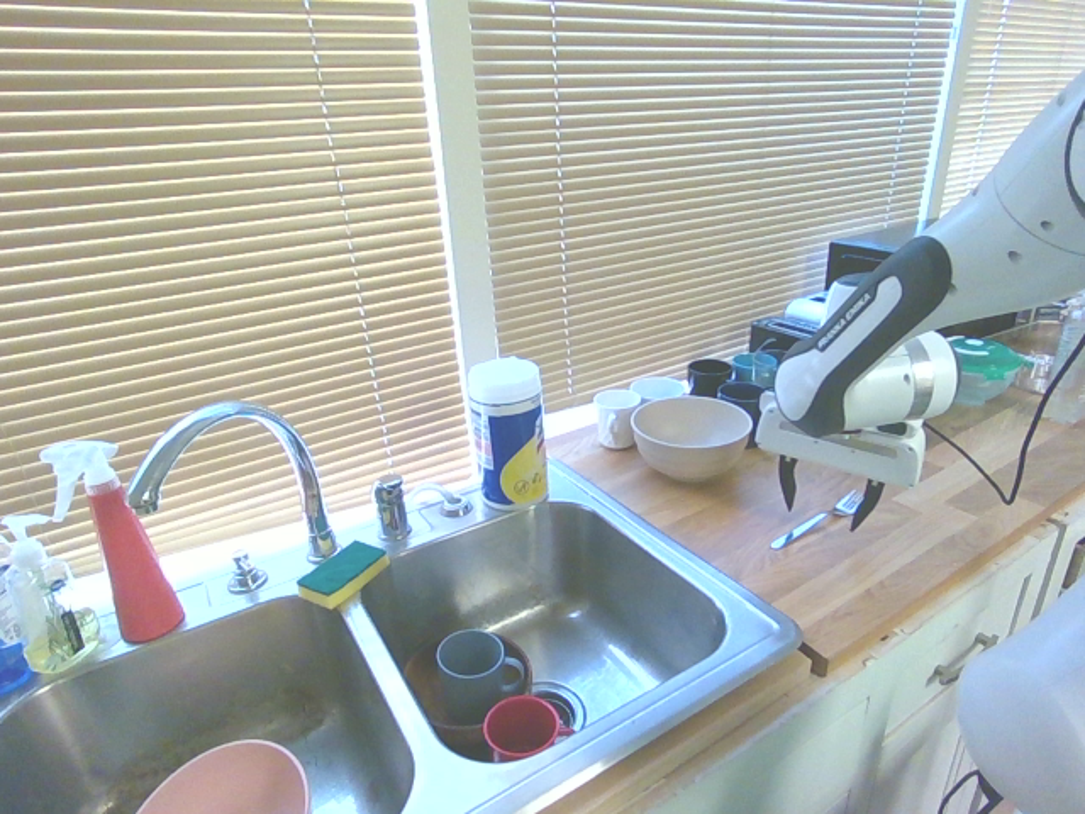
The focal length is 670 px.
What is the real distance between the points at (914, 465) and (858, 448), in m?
0.063
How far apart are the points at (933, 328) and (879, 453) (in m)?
0.308
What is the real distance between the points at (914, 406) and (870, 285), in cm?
16.8
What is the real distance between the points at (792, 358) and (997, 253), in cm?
22.0
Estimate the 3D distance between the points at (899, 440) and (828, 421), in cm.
18.3
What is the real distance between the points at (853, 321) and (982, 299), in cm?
10.3
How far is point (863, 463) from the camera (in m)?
0.824
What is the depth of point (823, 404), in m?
0.644
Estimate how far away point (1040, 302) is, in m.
0.501
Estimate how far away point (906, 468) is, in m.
0.795
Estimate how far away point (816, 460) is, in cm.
85.9
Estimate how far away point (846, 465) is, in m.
0.838
